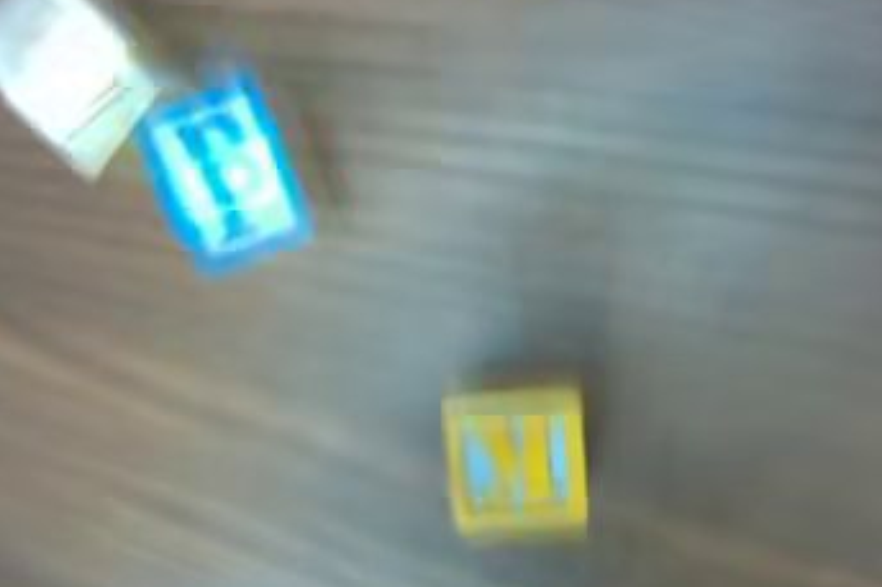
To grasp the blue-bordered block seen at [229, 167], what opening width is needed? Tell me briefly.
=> 33 millimeters
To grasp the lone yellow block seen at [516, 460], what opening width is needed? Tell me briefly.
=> Around 32 millimeters across.
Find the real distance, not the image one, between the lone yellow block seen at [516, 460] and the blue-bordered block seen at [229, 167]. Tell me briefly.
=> 96 millimeters or so.
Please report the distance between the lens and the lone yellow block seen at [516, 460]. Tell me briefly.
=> 192 millimeters, roughly.
